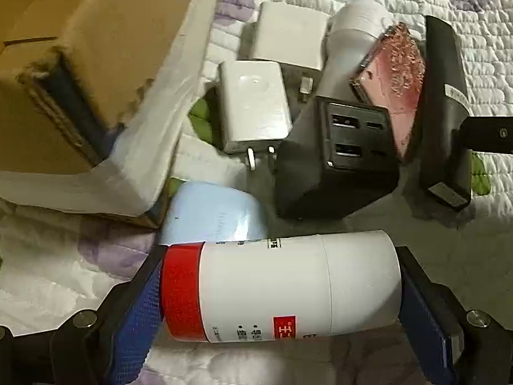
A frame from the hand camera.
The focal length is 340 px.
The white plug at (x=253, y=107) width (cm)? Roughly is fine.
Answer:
Maybe 4 centimetres.
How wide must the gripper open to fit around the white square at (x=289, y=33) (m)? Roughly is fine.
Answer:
About 0.04 metres across.
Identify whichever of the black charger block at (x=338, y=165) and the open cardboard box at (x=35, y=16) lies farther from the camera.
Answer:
The open cardboard box sits farther back.
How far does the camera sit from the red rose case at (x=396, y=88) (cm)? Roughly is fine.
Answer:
19 centimetres, roughly.
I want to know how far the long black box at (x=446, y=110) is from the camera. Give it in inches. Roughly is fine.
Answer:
7 inches.
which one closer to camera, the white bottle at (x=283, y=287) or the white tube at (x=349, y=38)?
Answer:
It's the white bottle.
